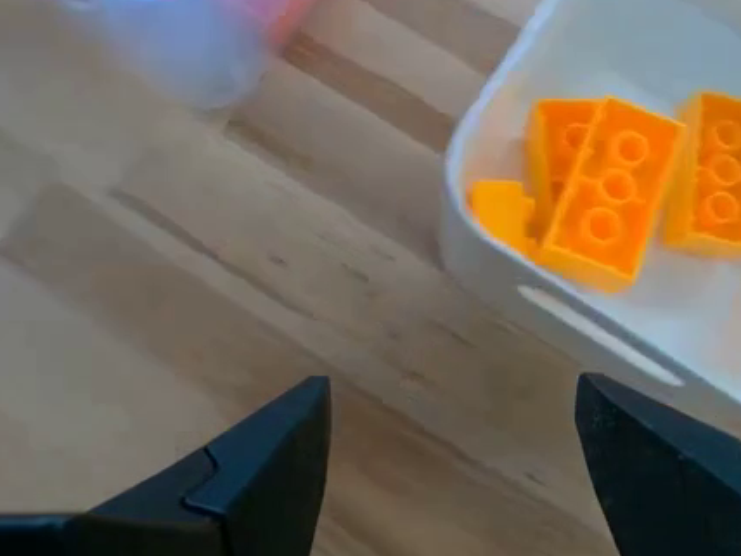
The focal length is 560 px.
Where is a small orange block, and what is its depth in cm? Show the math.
Location: (717, 193)
Edges: (708, 256), (733, 98)
Apparent span = sqrt((733 - 708)^2 + (256 - 98)^2) = 160 px
True span ≈ 6.9 cm
Distance from the camera = focal length * true span / apparent span = 560 * 6.9 / 160 = 24.1 cm
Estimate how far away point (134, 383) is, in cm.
21.5
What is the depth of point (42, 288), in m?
0.218
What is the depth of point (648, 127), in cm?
20.4
